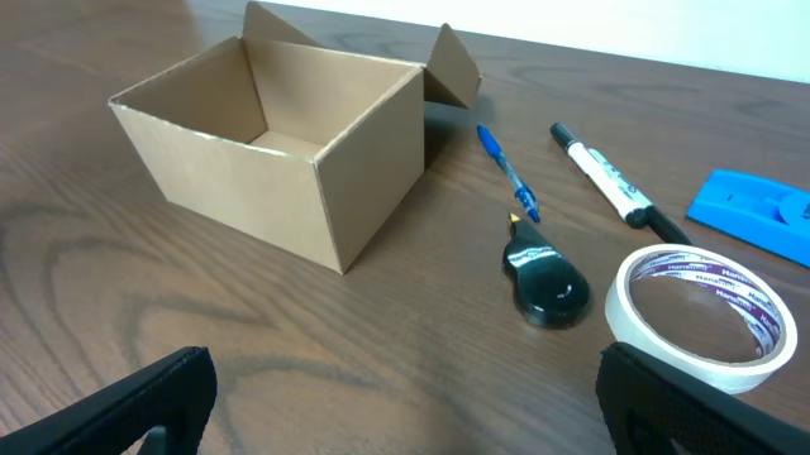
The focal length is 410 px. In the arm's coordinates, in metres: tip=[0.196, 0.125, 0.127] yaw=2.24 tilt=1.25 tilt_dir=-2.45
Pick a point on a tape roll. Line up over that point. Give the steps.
Tape roll: pixel (692, 264)
Going straight down, the gripper lands: below the image
Gap right in the image ≈ 0.181 m
Gap up in the image ≈ 0.134 m
Image right, in the arm's axes = (cos(yaw), sin(yaw)) = (cos(2.24), sin(2.24)) = (-0.620, 0.784)
Image up, in the arm's axes = (-sin(yaw), cos(yaw)) = (-0.784, -0.620)
Move = gap right × image right + gap up × image up = 0.181 × (-0.620, 0.784) + 0.134 × (-0.784, -0.620) = (-0.217, 0.059) m
Target = tip + move = (0.196, 0.125) + (-0.217, 0.059) = (-0.021, 0.184) m
Length of the move = √((-0.217)² + 0.059²) = 0.225 m
Lined up before moving (within 0.02 m)? 0.225 ≥ 0.02, so no
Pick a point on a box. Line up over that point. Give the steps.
Box: pixel (274, 127)
Going straight down, the gripper lands: below the image
Gap right in the image ≈ -0.148 m
Gap up in the image ≈ 0.344 m
Image right, in the arm's axes = (cos(yaw), sin(yaw)) = (cos(2.24), sin(2.24)) = (-0.620, 0.784)
Image up, in the arm's axes = (-sin(yaw), cos(yaw)) = (-0.784, -0.620)
Move = gap right × image right + gap up × image up = -0.148 × (-0.620, 0.784) + 0.344 × (-0.784, -0.620) = (-0.178, -0.329) m
Target = tip + move = (0.196, 0.125) + (-0.178, -0.329) = (0.018, -0.204) m
Length of the move = √((-0.178)² + (-0.329)²) = 0.374 m
Lined up before moving (within 0.02 m)? 0.374 ≥ 0.02, so no
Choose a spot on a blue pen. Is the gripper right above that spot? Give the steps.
Blue pen: pixel (524, 195)
Going straight down, the gripper lands: below the image
Gap right in the image ≈ 0.089 m
Gap up in the image ≈ 0.215 m
Image right, in the arm's axes = (cos(yaw), sin(yaw)) = (cos(2.24), sin(2.24)) = (-0.620, 0.784)
Image up, in the arm's axes = (-sin(yaw), cos(yaw)) = (-0.784, -0.620)
Move = gap right × image right + gap up × image up = 0.089 × (-0.620, 0.784) + 0.215 × (-0.784, -0.620) = (-0.224, -0.064) m
Target = tip + move = (0.196, 0.125) + (-0.224, -0.064) = (-0.028, 0.061) m
Length of the move = √((-0.224)² + (-0.064)²) = 0.233 m
Lined up (within 0.02 m)? 0.233 ≥ 0.02, so no
